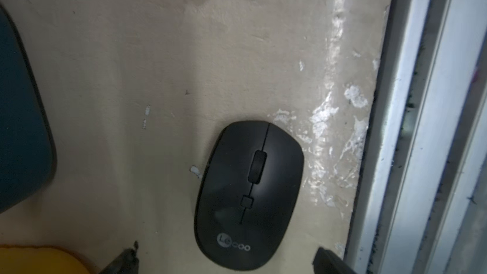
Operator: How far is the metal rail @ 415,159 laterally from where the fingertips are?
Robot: 11.2 centimetres right
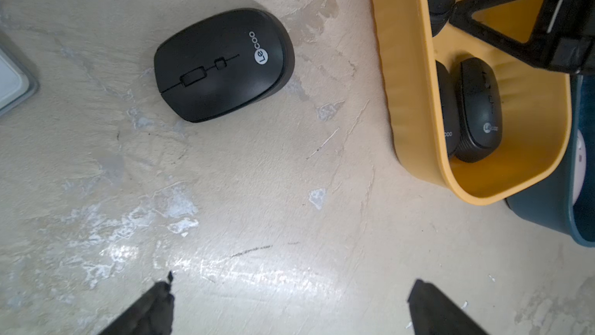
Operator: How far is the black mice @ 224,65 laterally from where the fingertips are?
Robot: 4.8 centimetres left
